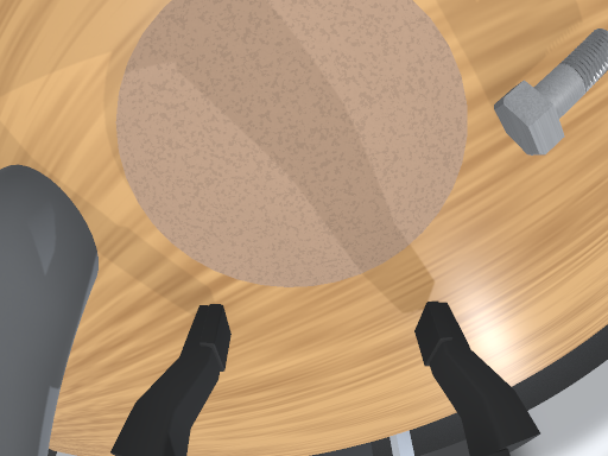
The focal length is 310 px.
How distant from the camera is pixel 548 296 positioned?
0.125 m

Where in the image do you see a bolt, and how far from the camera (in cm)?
[561,88], 5.5 cm

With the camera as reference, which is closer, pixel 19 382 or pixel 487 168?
pixel 19 382

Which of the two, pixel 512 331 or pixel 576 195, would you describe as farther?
pixel 512 331

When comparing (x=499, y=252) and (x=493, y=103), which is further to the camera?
(x=499, y=252)

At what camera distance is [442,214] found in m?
0.094

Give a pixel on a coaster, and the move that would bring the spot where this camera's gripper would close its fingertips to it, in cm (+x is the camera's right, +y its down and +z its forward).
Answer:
(291, 133), offset (-1.2, -6.0, -4.1)

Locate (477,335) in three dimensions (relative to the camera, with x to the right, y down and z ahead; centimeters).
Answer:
(9.2, 5.7, 13.7)

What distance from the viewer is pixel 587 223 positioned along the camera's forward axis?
0.323 feet

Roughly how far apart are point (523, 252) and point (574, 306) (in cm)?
9.3

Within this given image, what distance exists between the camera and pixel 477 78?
6.9 cm

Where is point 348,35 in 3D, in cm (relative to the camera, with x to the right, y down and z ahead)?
(1.0, -4.4, 6.0)

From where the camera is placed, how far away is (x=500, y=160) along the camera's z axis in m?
0.083

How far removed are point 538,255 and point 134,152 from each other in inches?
6.20

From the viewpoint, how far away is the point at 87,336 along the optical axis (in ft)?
0.430

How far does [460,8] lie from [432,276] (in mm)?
92

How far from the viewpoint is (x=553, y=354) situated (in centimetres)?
17.0

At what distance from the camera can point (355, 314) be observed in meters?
0.119

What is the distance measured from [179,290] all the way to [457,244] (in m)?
0.105
